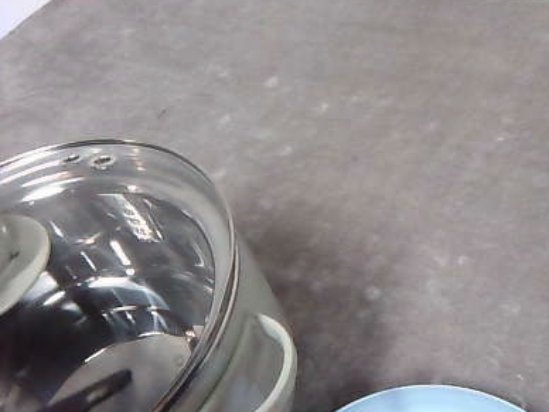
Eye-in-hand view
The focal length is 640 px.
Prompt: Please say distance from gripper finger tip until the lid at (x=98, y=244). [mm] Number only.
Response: 347

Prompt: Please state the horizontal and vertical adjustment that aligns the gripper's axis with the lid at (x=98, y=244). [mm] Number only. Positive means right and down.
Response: -176, 71

